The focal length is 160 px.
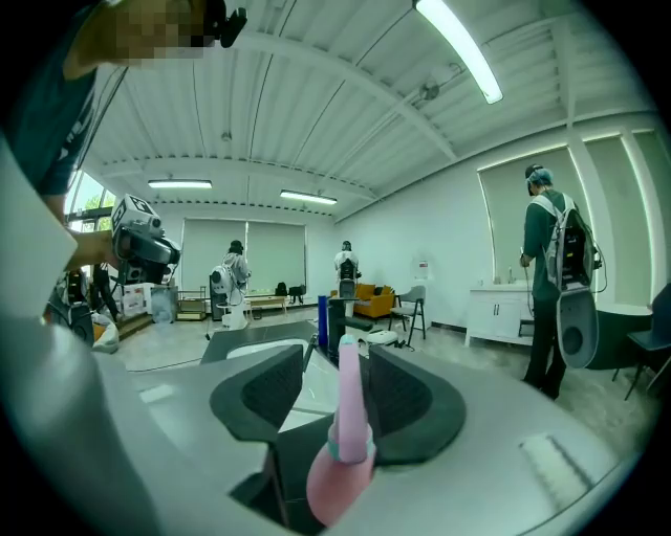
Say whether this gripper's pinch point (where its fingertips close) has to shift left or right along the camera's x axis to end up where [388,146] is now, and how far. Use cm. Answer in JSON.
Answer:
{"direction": "right", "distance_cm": 87.7}

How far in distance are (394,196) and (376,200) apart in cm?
55.8

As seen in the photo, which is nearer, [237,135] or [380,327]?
[237,135]

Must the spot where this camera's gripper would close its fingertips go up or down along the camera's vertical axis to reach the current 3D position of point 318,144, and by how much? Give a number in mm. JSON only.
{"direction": "up", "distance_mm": 2003}

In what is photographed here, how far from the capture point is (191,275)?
350.2cm

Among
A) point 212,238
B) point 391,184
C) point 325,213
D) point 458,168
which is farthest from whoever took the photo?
point 325,213

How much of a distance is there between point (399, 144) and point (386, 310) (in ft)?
10.535

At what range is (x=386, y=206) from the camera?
12.013 ft

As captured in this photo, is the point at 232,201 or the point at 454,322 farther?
the point at 232,201

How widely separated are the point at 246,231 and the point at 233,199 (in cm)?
102.9

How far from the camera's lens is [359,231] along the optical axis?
4516 mm

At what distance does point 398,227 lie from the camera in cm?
338.8

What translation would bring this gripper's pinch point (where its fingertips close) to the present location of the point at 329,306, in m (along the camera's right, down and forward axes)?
(-0.012, 0.076, 0.408)

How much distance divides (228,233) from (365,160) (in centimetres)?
407.3

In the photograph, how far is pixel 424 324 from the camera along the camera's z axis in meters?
2.198

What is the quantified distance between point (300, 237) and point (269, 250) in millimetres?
1068

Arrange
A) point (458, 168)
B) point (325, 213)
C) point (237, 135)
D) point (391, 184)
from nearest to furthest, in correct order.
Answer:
point (237, 135), point (458, 168), point (391, 184), point (325, 213)

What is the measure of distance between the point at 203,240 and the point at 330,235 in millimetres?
3968

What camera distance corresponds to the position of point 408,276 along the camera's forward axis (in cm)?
321.1

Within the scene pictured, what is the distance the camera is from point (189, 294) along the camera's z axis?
320.0cm

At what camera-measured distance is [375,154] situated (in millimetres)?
2396

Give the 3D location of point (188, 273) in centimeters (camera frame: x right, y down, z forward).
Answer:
(-408.7, 18.2, 346.2)

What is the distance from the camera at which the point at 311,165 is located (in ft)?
8.786

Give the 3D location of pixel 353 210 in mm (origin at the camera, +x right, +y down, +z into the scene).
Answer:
(541, -1674, 4534)

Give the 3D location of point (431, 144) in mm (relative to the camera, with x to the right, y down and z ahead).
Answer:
(1591, -2036, 2006)

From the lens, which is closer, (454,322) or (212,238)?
(454,322)

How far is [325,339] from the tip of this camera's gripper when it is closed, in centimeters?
53.8
